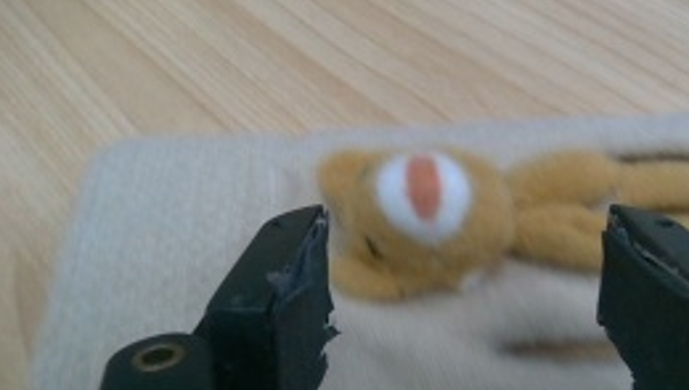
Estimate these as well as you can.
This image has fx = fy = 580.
The range from the camera to the cream sock near (189, 245) is 15.9 centimetres.
As the crow flies, the surface at (565, 250) to the cream sock near (189, 245) is 9.7 centimetres.
The surface at (332, 375) appears at a camera distance of 13.2 centimetres.
